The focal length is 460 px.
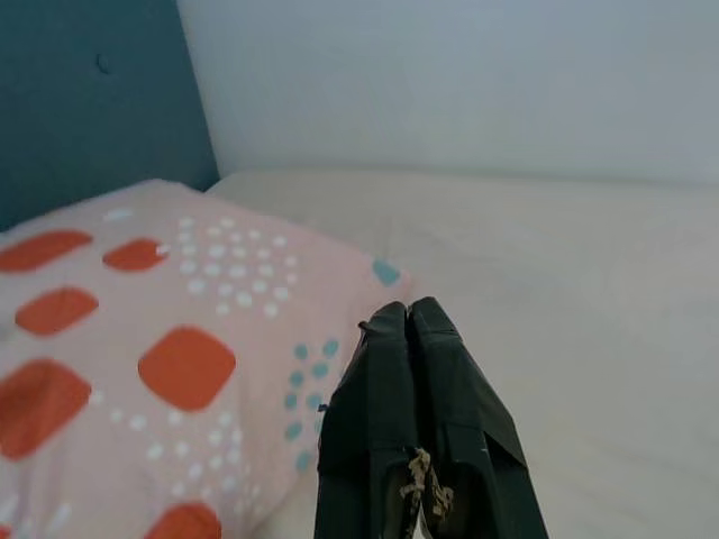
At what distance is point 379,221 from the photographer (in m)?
0.711

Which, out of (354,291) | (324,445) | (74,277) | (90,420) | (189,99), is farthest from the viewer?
(189,99)

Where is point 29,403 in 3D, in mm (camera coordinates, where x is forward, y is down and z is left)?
(262, 83, 189)

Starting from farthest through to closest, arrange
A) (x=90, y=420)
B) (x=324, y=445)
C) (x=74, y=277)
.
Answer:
1. (x=74, y=277)
2. (x=90, y=420)
3. (x=324, y=445)

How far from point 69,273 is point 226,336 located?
0.124m

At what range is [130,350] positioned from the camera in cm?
30.5

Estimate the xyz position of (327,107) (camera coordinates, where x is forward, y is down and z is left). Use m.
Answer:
(0.813, -0.273, 0.055)

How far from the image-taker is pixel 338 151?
0.848 m

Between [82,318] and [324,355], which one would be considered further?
[324,355]

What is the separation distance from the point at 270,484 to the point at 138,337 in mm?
135

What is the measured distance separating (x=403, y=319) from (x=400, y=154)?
2.521ft

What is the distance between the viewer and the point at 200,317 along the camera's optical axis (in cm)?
33.8

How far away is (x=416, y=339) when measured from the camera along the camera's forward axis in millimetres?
85

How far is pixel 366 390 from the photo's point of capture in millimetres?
69

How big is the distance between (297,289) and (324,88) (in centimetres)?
52.3

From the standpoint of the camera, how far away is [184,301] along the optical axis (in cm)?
34.4

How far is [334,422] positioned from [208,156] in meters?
0.856

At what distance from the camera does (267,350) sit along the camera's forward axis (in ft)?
1.111

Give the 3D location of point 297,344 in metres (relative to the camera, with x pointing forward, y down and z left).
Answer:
(0.354, 0.065, 0.047)

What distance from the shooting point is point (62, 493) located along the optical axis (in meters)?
0.242

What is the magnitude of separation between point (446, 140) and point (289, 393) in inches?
23.60

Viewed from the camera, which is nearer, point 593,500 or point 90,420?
point 90,420
